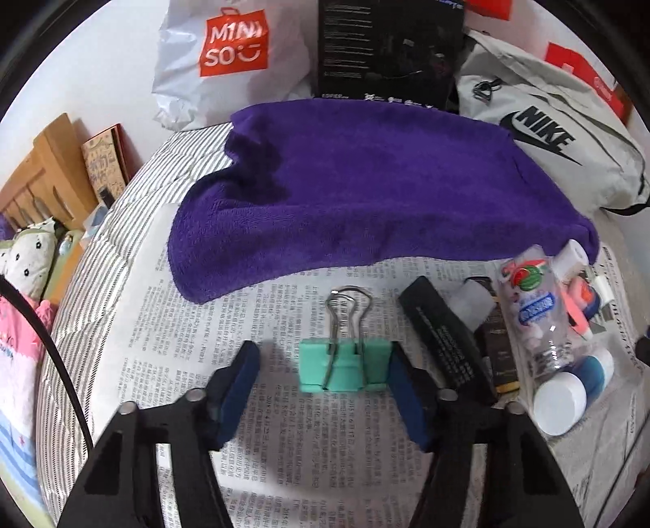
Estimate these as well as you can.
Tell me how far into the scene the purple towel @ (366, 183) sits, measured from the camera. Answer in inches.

7.5 inches

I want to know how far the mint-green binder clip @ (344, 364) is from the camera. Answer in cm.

10.6 centimeters

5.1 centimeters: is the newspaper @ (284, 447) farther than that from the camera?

yes

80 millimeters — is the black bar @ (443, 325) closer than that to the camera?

no

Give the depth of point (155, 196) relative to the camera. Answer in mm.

200 millimeters

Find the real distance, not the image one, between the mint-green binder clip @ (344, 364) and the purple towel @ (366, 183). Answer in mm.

147 millimeters

